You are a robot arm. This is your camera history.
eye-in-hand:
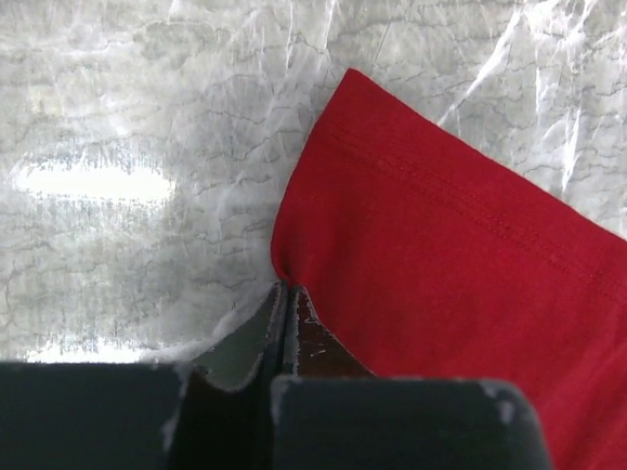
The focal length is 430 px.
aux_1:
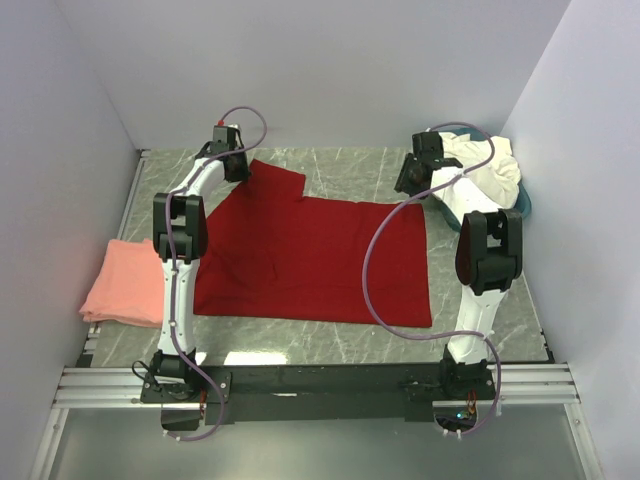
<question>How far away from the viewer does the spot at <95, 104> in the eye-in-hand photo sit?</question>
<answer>13.0 cm</answer>
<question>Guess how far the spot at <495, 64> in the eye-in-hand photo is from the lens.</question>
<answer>16.0 cm</answer>
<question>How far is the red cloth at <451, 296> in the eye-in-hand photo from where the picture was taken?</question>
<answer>16.8 cm</answer>
